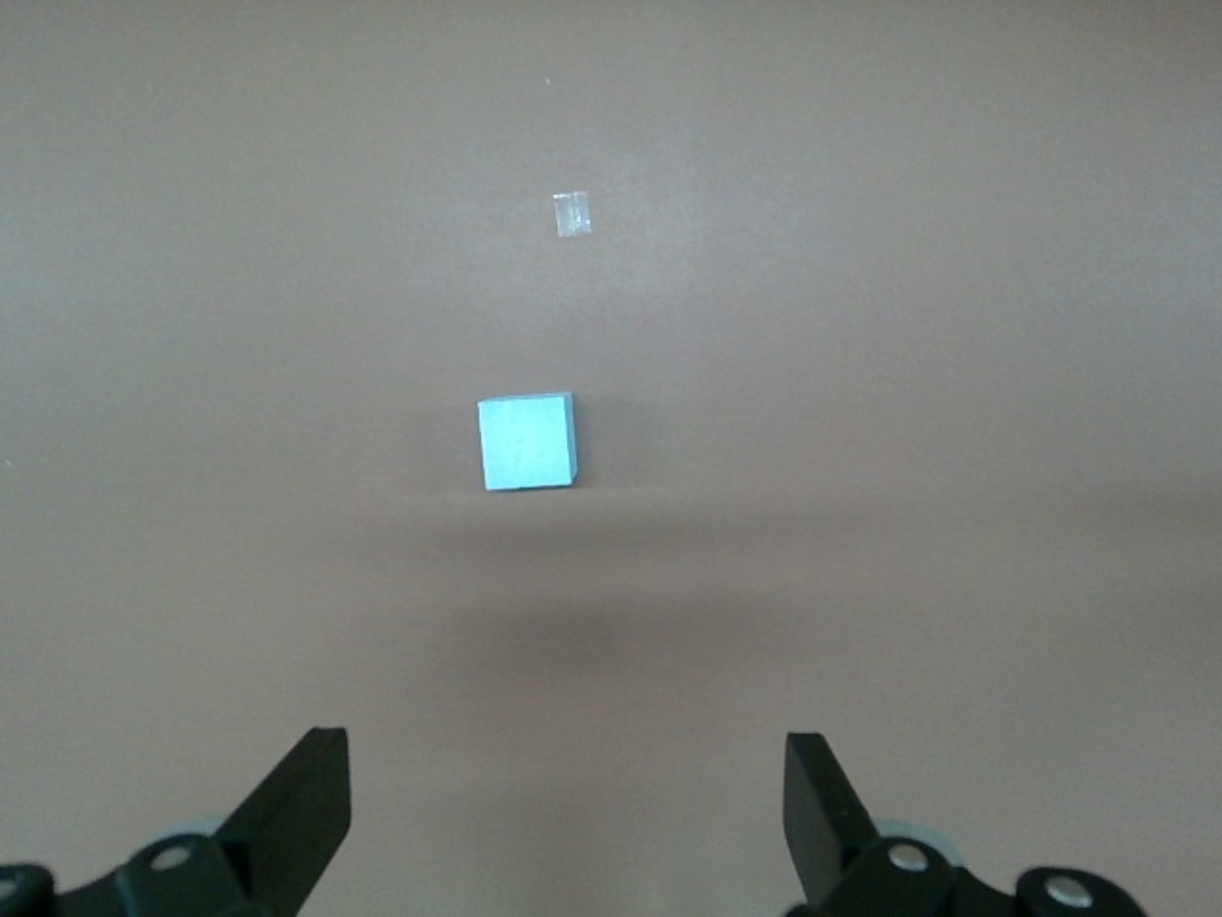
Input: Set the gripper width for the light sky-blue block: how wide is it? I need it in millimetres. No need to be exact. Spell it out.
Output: Sixty-five millimetres.
